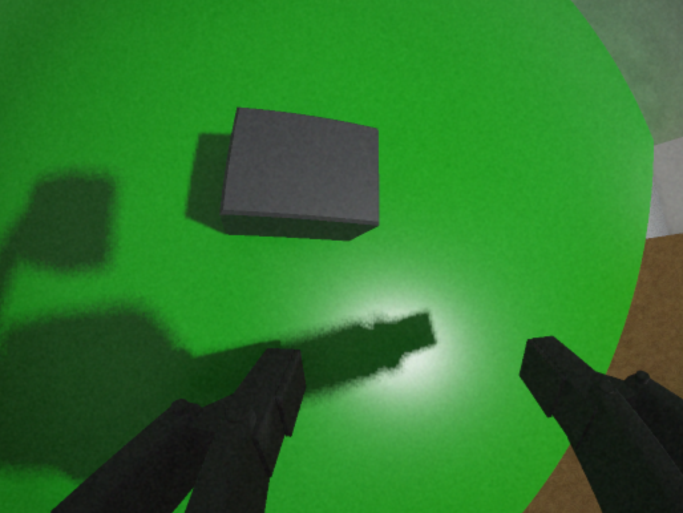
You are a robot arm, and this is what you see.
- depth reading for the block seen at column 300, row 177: 74 millimeters
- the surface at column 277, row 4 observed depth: 108 millimeters
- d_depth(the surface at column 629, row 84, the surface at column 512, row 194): 217 millimeters
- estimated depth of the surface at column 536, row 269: 136 millimeters
